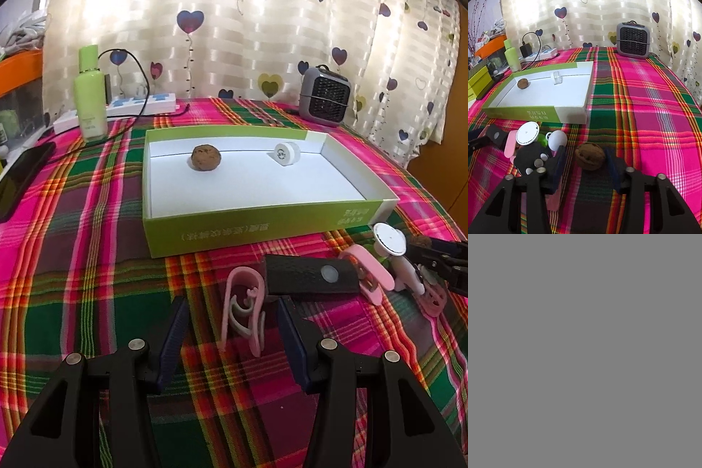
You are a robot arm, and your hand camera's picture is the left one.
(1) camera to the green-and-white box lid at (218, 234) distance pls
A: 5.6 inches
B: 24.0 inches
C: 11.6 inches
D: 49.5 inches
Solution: A
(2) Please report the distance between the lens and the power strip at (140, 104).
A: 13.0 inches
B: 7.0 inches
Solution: A
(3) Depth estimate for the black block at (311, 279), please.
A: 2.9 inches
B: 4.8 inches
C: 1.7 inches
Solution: B
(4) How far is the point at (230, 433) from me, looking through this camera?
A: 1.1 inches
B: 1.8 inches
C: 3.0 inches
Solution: C
